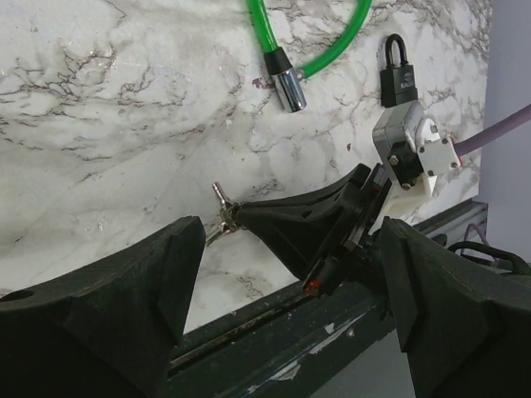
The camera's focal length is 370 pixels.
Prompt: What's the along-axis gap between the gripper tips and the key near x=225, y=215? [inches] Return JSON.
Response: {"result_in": 4.1}

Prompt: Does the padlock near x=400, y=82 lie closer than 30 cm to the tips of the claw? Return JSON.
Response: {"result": false}

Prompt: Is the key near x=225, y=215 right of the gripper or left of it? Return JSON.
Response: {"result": "left"}

